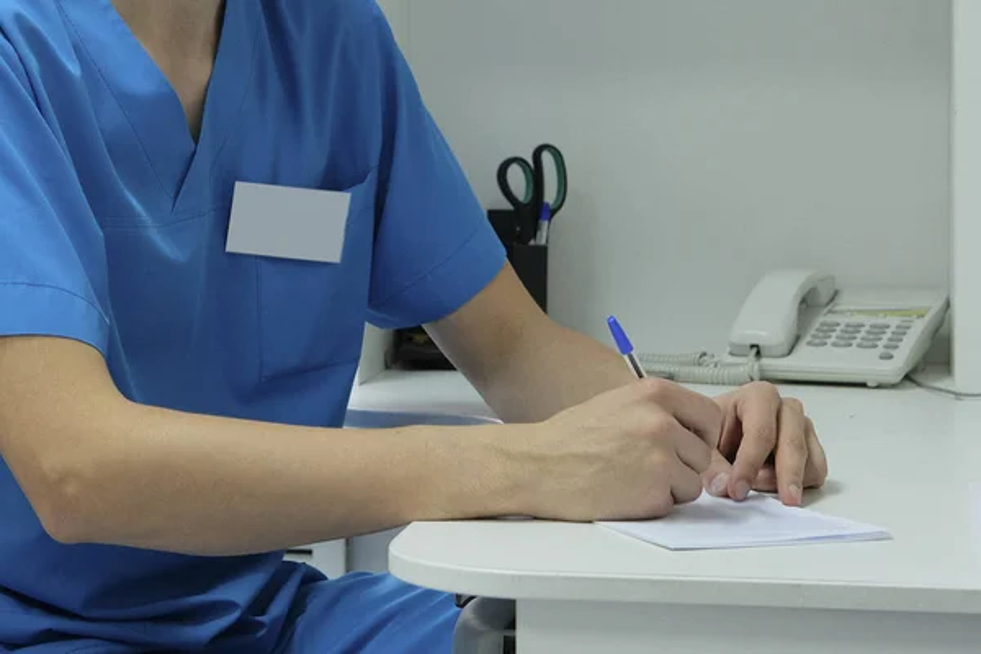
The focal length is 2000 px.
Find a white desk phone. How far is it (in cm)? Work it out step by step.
Location: (819, 335)
Endpoints: (640, 358), (944, 316)
Span in pixels = √((944 - 640)² + (358 - 316)²) = 307 px
Physical span ≈ 28.7 cm
Depth = focal length × physical span / span in pixels = 2000 × 28.7 / 307 = 187.0 cm
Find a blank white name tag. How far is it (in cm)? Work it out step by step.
Location: (288, 223)
Endpoints: (231, 218), (345, 226)
Span in pixels = √((345 - 231)² + (226 - 218)²) = 114 px
Physical span ≈ 8.6 cm
Depth = focal length × physical span / span in pixels = 2000 × 8.6 / 114 = 150.9 cm
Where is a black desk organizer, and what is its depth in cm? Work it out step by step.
Location: (522, 265)
Endpoints: (401, 367), (546, 246)
Span in pixels = √((546 - 401)² + (367 - 246)²) = 189 px
Physical span ≈ 18.9 cm
Depth = focal length × physical span / span in pixels = 2000 × 18.9 / 189 = 200.0 cm
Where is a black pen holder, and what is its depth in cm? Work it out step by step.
Location: (522, 255)
Endpoints: (497, 210), (546, 313)
Span in pixels = √((546 - 497)² + (313 - 210)²) = 114 px
Physical span ≈ 11.4 cm
Depth = focal length × physical span / span in pixels = 2000 × 11.4 / 114 = 200.0 cm
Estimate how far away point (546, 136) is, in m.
2.06
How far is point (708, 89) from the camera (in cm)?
203.9
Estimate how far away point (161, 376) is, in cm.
143.1
